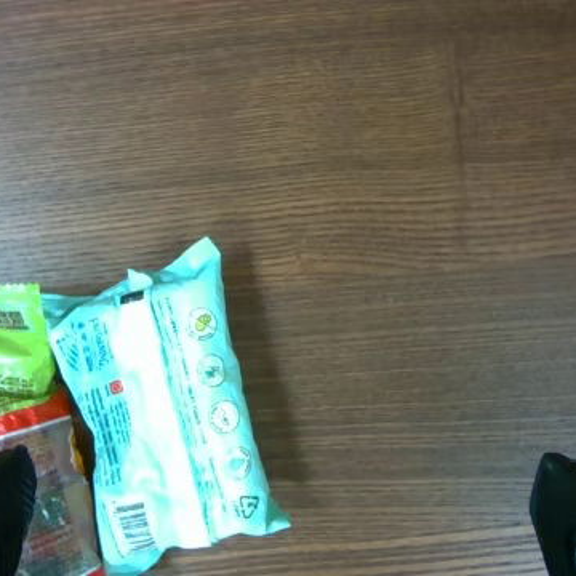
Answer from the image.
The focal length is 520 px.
In camera coordinates, the packet seen at (140, 341) has a depth of 8.1 inches.
The side-to-side move that centers the gripper on the packet seen at (140, 341) is 2.3 inches to the left.
